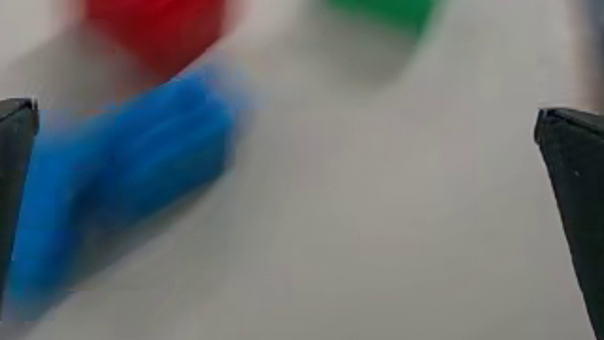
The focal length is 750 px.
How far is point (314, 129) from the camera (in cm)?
18.2
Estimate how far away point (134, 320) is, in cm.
14.9
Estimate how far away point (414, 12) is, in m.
0.201
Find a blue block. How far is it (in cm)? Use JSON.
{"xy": [170, 140], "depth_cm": 15.8}
